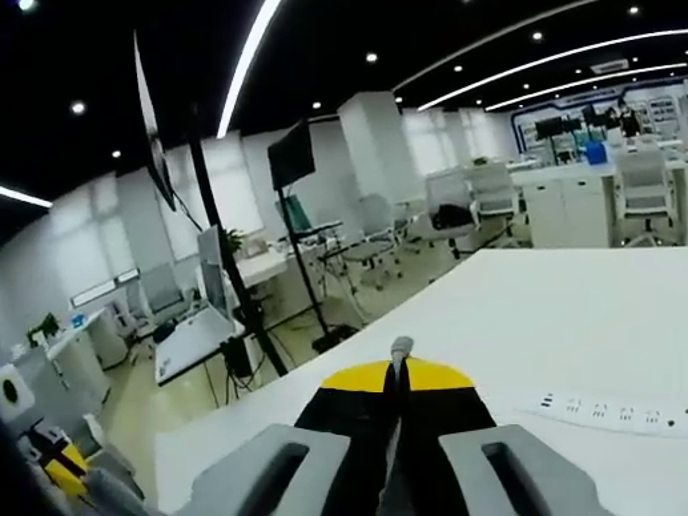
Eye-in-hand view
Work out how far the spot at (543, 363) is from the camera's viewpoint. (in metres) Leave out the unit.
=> 0.35
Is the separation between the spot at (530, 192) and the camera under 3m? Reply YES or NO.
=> YES.
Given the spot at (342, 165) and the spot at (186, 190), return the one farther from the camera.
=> spot at (342, 165)
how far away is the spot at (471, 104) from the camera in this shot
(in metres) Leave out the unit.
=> 4.82
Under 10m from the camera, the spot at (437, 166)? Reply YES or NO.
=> YES.
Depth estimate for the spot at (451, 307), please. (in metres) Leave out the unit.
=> 0.66
